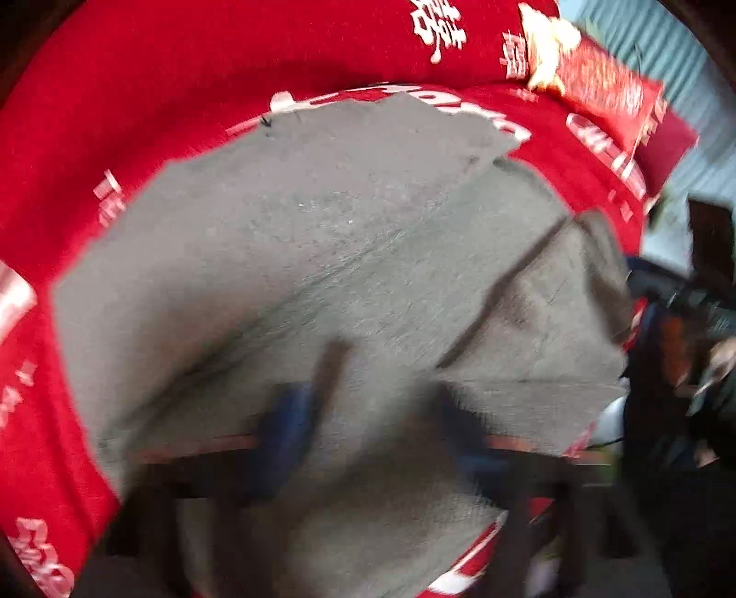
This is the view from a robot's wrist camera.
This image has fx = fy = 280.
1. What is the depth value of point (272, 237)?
Roughly 6.6 in.
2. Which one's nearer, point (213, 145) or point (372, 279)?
Going with point (372, 279).
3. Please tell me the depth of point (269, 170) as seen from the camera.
Looks like 7.9 in.
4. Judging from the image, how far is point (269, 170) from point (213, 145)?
Best guess: 5.2 in.
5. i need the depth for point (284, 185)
Its depth is about 7.6 in.
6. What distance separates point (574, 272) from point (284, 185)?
The distance is about 8.8 in.
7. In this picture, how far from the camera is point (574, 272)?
6.5 in, roughly.
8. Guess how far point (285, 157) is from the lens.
8.3 in.
